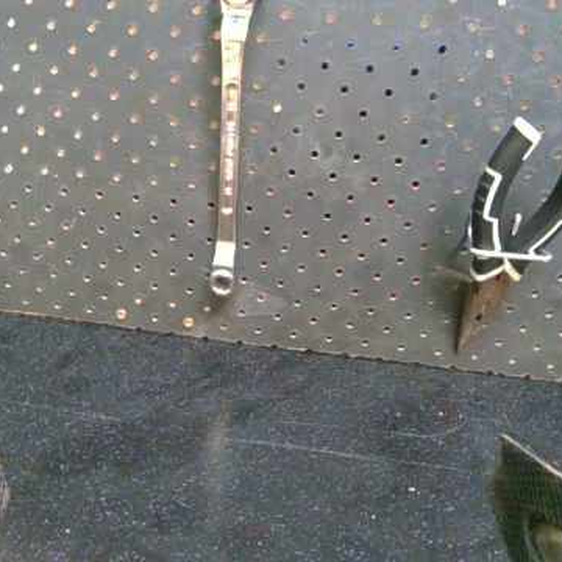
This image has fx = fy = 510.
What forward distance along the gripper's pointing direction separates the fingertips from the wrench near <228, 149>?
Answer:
Around 25.0 cm.
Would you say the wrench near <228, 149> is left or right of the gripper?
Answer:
Left.
